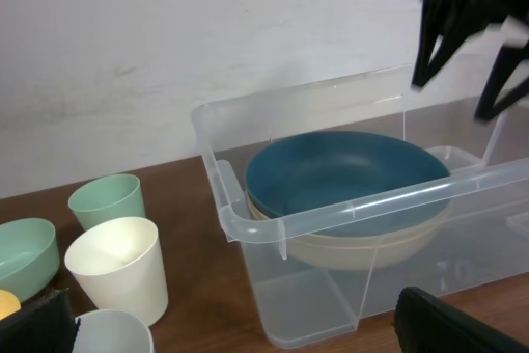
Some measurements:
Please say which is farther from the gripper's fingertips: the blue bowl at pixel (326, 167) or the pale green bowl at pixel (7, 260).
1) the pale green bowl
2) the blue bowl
1) the pale green bowl
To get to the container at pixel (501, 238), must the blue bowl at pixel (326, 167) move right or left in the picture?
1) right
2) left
1) right
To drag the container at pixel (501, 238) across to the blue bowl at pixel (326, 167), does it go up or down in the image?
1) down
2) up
2) up
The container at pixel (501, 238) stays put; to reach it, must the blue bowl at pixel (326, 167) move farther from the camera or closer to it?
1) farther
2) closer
2) closer
